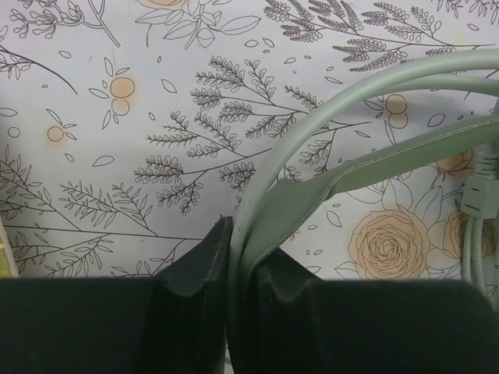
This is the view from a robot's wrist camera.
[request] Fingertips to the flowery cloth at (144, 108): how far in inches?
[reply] 3 in.
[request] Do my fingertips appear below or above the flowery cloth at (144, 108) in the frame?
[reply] Below.
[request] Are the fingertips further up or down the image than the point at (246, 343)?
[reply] Up.
